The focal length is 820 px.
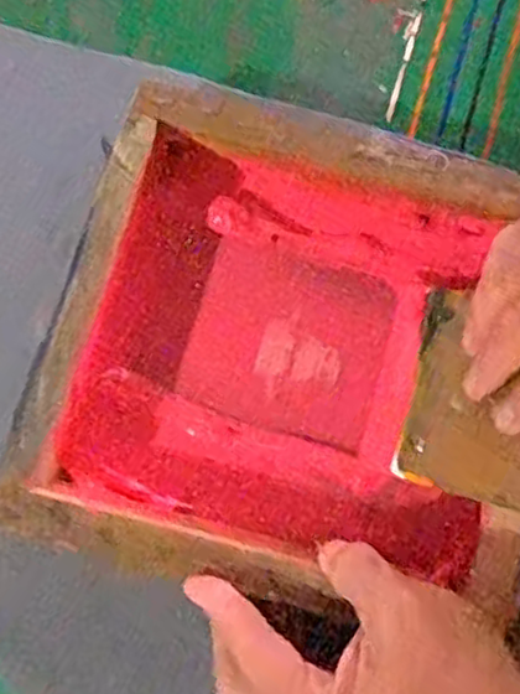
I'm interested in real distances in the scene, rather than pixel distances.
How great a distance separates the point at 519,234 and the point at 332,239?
12.5 cm

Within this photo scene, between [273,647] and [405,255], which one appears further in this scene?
[405,255]

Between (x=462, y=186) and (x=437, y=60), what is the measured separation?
0.11 meters

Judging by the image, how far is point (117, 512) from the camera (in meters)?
0.42

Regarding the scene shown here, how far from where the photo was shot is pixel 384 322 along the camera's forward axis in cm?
46.9

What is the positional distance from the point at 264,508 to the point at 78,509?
0.322 ft

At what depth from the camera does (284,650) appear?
1.308 ft

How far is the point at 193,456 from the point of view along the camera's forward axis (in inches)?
18.05

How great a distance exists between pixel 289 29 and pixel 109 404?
252 millimetres

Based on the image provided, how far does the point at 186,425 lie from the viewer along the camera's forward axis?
46.1cm

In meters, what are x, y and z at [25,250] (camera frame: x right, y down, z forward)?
(-0.138, -0.057, 0.485)

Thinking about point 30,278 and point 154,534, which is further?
point 30,278

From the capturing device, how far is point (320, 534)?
45.4cm

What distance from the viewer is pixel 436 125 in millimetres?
486

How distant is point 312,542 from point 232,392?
0.09 m

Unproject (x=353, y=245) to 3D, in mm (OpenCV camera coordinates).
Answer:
(54, -59, 469)

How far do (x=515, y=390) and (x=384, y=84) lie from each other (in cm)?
21.8

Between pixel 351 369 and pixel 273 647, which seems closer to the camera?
pixel 273 647

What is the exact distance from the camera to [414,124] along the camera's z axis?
0.48 m

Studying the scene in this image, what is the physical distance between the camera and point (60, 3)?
493 millimetres

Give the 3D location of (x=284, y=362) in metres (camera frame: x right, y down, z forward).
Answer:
(0.014, 0.008, 0.472)
